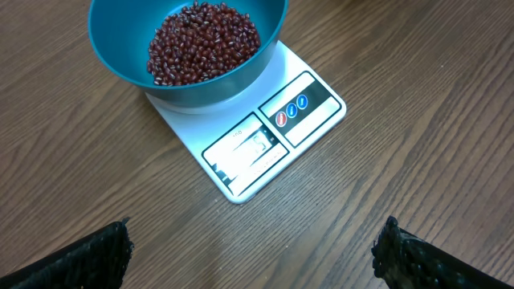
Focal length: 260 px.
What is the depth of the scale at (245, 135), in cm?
26.9
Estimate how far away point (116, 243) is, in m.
0.088
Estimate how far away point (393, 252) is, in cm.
8.7
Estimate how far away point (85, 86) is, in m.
0.316
